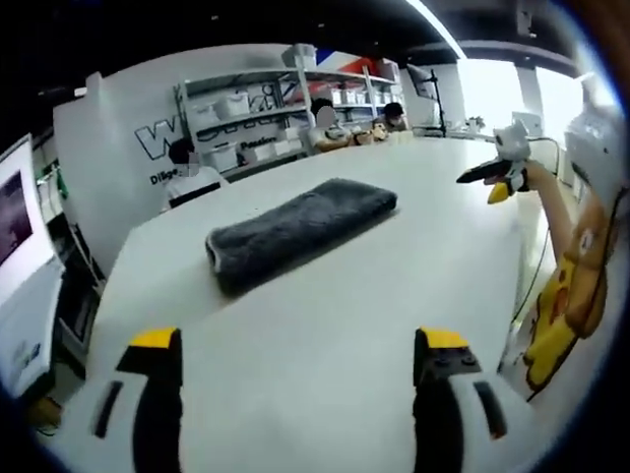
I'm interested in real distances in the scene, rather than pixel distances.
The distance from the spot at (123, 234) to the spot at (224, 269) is 244.2 cm.
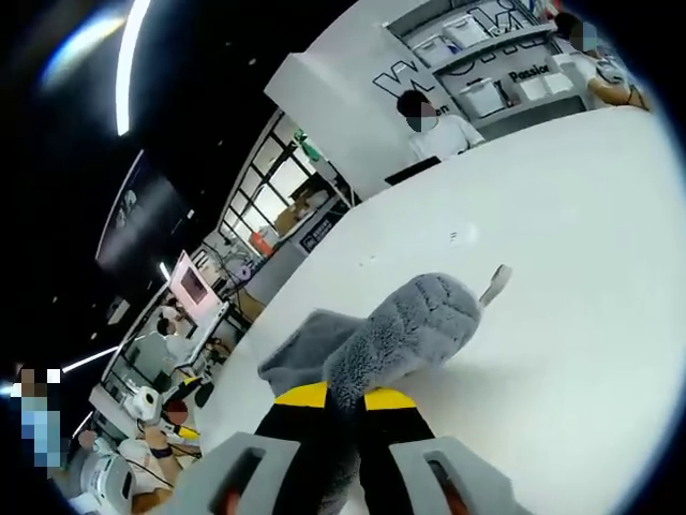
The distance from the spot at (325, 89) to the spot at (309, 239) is 180.0 cm.
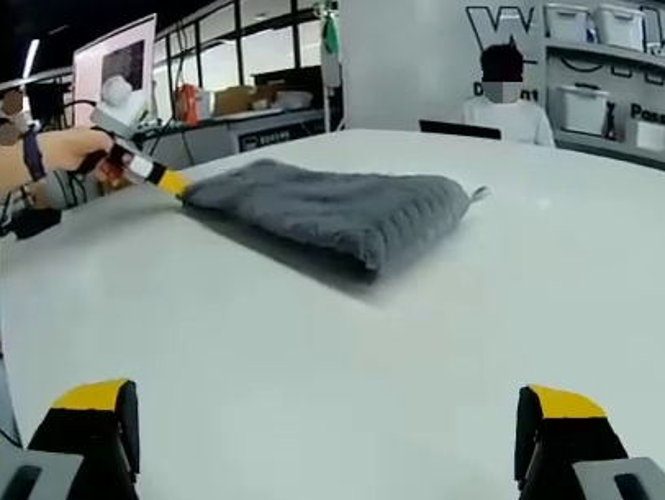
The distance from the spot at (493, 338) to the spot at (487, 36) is 263.0 cm.
